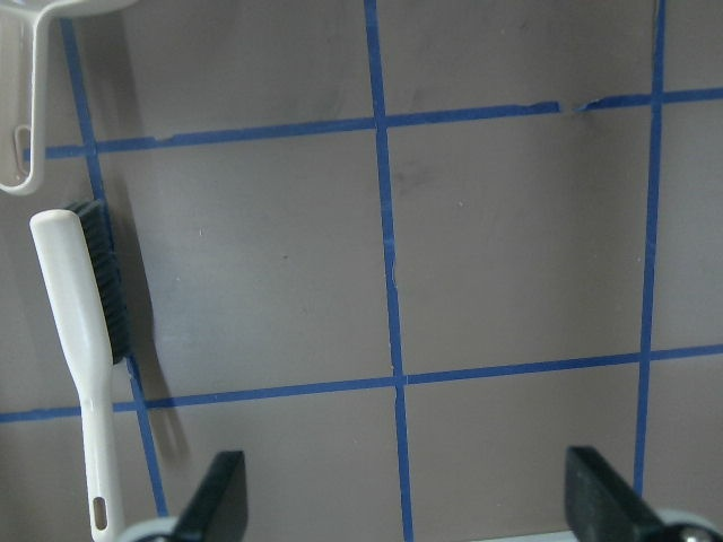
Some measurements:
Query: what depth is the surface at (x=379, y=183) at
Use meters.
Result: about 0.454 meters
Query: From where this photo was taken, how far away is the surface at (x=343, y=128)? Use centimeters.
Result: about 44.2 centimeters
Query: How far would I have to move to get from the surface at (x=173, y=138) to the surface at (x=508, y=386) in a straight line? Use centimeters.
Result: about 38.0 centimeters
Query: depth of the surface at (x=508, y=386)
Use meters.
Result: about 0.505 meters
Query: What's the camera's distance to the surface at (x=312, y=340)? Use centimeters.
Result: about 48.5 centimeters
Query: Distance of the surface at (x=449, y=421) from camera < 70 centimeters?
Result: yes
